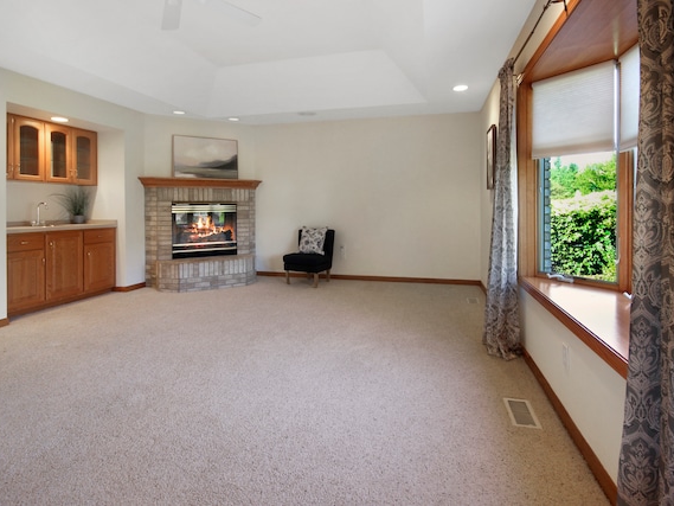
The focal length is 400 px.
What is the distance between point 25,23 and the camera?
3.16 meters

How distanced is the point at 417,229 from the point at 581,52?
3961 mm

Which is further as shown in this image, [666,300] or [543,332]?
[543,332]

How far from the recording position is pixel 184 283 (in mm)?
5608

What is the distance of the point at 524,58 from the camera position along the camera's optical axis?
9.77 feet

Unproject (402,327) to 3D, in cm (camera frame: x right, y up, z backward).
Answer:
(63, -72, -393)

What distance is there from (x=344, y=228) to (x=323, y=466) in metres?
5.03

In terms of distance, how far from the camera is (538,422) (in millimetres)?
2160

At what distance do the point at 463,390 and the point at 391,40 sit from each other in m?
3.43

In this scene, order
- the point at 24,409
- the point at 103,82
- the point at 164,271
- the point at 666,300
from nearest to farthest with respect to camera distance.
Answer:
1. the point at 666,300
2. the point at 24,409
3. the point at 103,82
4. the point at 164,271

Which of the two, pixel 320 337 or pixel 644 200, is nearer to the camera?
pixel 644 200

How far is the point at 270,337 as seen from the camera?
3609 millimetres

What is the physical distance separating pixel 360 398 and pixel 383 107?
13.6ft

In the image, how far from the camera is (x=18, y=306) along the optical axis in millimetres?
4094

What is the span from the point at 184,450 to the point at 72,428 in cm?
66

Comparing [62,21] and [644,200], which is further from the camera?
[62,21]

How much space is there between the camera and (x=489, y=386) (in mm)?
2598

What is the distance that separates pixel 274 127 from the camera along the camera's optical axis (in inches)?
265

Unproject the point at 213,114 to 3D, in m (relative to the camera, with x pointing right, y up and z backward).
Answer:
(-1.78, 2.00, -5.77)

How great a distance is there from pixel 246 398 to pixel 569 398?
69.1 inches

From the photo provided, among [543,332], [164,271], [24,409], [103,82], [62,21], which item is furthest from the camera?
[164,271]

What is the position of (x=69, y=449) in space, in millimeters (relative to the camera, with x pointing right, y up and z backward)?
(-1247, -914, -1845)

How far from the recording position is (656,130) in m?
1.10
